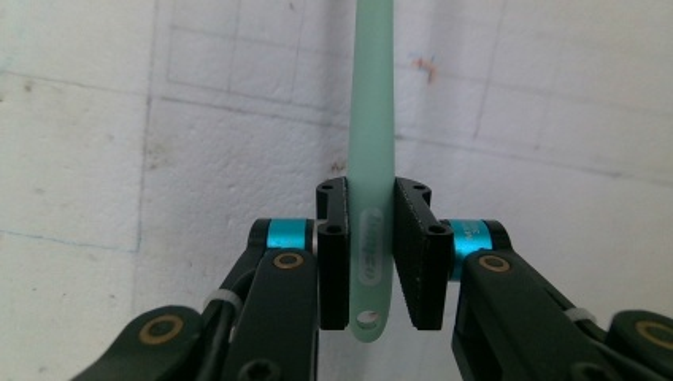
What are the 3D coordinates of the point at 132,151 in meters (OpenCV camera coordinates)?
(-0.080, -0.015, 0.135)

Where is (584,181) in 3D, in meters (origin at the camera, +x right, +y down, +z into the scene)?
(0.096, -0.003, 0.132)

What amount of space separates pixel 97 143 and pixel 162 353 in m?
0.117

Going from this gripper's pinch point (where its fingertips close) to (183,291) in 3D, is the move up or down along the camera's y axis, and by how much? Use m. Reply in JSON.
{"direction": "down", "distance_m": 0.035}

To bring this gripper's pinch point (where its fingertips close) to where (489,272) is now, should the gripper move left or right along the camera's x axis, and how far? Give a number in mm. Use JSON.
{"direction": "right", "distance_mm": 19}

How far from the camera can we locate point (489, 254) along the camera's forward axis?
7.0 centimetres

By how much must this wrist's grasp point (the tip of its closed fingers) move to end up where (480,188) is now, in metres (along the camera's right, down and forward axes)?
(0.046, -0.008, 0.020)

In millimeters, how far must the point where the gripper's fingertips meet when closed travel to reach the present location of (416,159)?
34

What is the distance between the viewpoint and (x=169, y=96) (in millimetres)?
131

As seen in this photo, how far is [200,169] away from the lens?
0.135 m

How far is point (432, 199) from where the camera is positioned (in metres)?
0.135

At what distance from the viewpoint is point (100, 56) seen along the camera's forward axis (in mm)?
129

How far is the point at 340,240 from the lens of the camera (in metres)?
0.073

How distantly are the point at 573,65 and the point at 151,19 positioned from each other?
0.156m

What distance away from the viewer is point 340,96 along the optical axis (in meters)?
0.129

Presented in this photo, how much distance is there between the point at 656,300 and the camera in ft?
0.458

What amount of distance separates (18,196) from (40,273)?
3.4 centimetres

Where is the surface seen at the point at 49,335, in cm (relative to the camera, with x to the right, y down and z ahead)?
(-12.4, 6.3, 14.8)

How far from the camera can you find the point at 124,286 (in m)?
0.144

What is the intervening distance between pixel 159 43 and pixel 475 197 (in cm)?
13.3

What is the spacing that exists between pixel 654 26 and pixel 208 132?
0.167 metres

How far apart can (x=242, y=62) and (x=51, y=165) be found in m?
0.087

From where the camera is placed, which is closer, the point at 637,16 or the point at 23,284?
the point at 637,16
